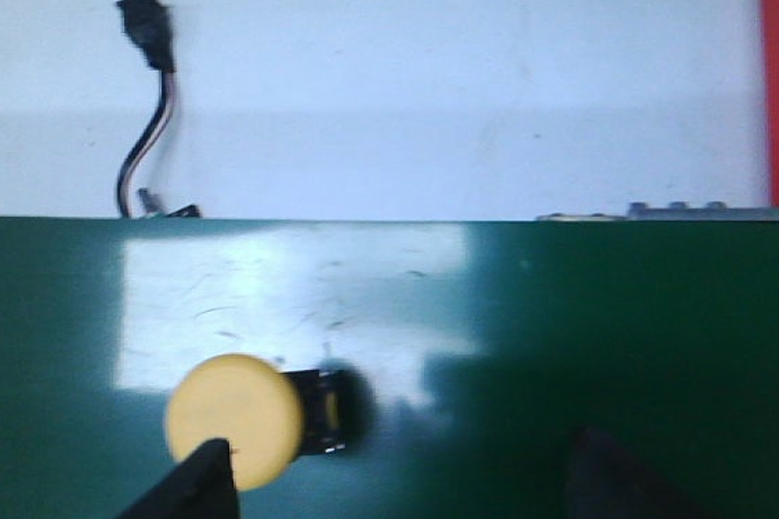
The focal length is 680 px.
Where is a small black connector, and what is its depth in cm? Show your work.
Position in the image: (145, 15)
Edge pixels: (131, 39), (170, 28)
Size in the image = sqrt((170 - 131)^2 + (39 - 28)^2) = 41 px
Physical size ≈ 2.0 cm
Distance from the camera = focal length * physical size / size in the image = 680 * 2.0 / 41 = 33.2 cm
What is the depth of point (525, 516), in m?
0.247
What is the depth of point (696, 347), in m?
0.247
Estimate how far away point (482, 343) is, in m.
0.255
